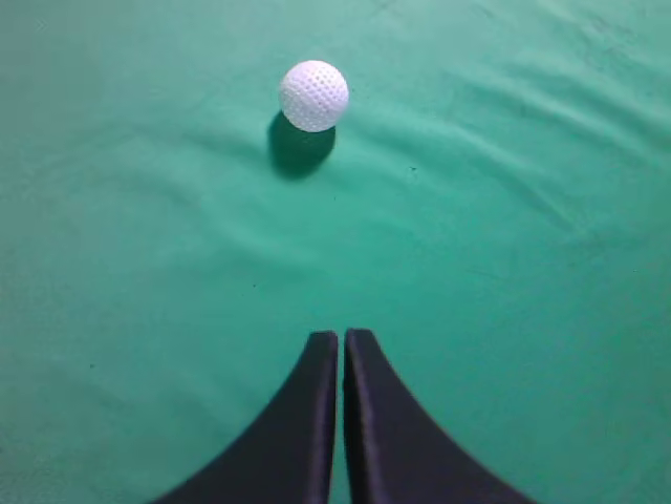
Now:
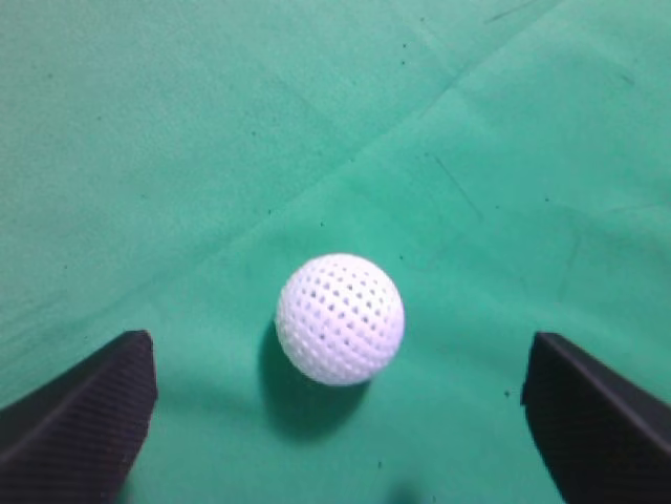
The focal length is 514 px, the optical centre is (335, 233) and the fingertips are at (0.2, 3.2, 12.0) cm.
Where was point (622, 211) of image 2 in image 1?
[485, 78]
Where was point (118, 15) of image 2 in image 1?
out of view
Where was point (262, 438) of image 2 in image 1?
[266, 174]
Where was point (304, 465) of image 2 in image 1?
[289, 192]
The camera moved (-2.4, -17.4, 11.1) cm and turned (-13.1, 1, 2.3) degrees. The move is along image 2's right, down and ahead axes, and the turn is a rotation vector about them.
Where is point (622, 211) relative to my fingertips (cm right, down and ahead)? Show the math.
Same point in image 1: (485, 78)
Lens distortion: small
Corrected for the turn = (485, 78) rotated by (13.1, -1, -2.3) degrees = (481, -68)
Shift in y = -68 - 211 = -279 px
Pixels from centre = -68 - 233 = -301 px
Depth = (focal length · move down - pixels from centre · move ahead) / shift = (514 · (-17.4) - (-301) · 11.1) / (-279) = (-8943.6 - (-3341.1)) / (-279) = -5602.5 / (-279) = 20.1 cm
Right of the camera = (x - centre x) · depth / focal length = (622 - 335) · 20.1 / 514 = 11.2 cm
Down from the camera = (y - centre y) · depth / focal length = (211 - 233) · 20.1 / 514 = -0.9 cm
From the fingertips = (right, down, depth) - fingertips = (11.2, -0.9, 20.1) - (0.2, 3.2, 12.0) = (11.0, -4.1, 8.1) cm
Would closing now pinch that exact spot? no
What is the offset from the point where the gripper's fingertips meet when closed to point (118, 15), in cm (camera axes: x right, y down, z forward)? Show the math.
Same point in image 1: out of view, so can't triangulate
Estimated depth ≈ 18.2 cm
Right of the camera = (x - centre x) · depth / focal length = (118 - 335) · 18.2 / 514 = -7.7 cm
Down from the camera = (y - centre y) · depth / focal length = (15 - 233) · 18.2 / 514 = -7.7 cm
From the fingertips = (right, down, depth) - fingertips = (-7.7, -7.7, 18.2) - (0.2, 3.2, 12.0) = (-7.9, -10.9, 6.2) cm
Would closing now pinch that exact spot? no
